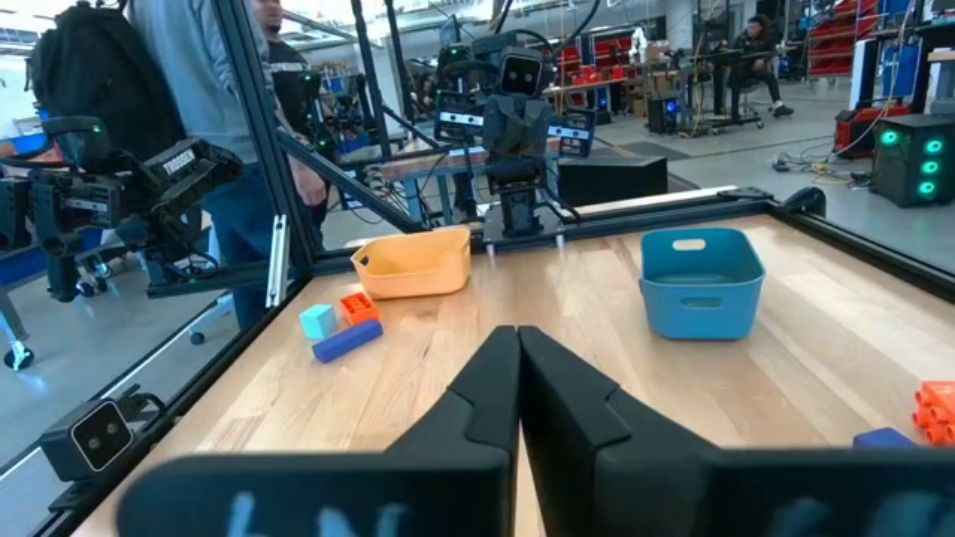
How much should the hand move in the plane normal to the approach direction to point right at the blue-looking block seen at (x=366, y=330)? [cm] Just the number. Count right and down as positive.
(-13.3, 20.0)

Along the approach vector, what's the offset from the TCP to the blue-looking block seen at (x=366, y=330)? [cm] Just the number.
38.0

